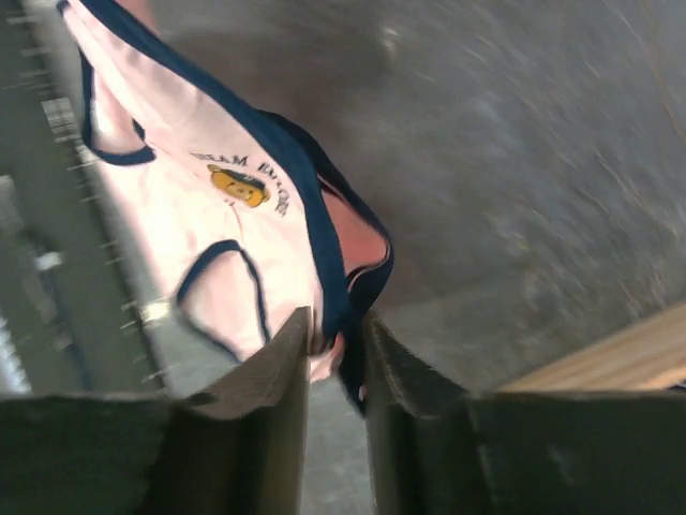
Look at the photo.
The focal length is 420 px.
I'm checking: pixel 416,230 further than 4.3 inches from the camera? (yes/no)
Yes.
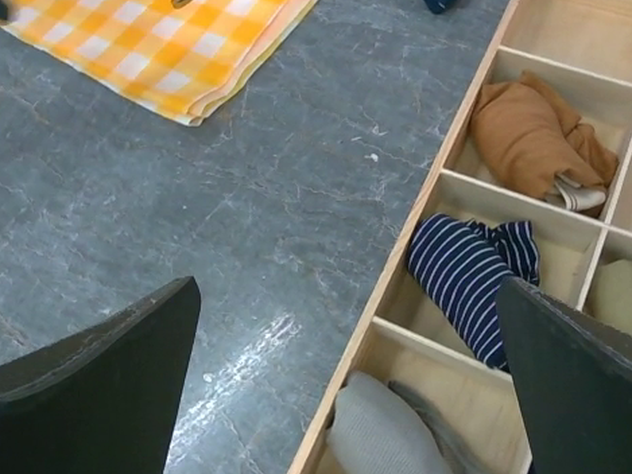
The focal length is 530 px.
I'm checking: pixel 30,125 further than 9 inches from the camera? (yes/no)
Yes.
